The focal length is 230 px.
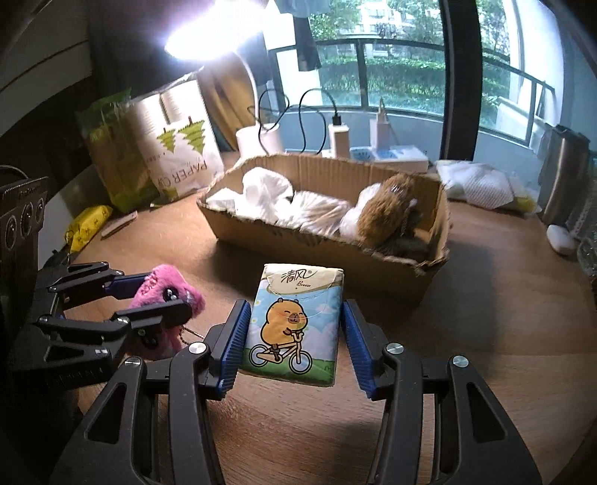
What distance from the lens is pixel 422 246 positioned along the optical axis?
18.8 cm

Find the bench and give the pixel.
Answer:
(485, 336)

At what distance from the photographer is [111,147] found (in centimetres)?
31.5

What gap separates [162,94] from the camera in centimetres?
28.7

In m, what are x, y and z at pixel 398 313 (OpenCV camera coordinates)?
(0.093, 0.063, 0.184)

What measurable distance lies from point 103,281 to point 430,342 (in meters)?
0.271

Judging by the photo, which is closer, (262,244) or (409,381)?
(409,381)

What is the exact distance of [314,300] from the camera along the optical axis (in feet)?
0.366

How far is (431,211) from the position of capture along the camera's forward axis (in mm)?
229

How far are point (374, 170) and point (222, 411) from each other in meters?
0.286

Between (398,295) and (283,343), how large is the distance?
0.121 metres

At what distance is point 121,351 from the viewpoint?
8.7cm

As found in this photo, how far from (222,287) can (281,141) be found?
327 millimetres

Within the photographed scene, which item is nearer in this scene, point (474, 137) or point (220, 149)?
point (474, 137)

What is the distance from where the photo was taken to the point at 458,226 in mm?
245

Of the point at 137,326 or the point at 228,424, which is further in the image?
the point at 228,424

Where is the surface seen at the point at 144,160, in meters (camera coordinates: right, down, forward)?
(-0.281, -0.156, 0.343)

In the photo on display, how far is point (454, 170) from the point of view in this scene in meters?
0.296
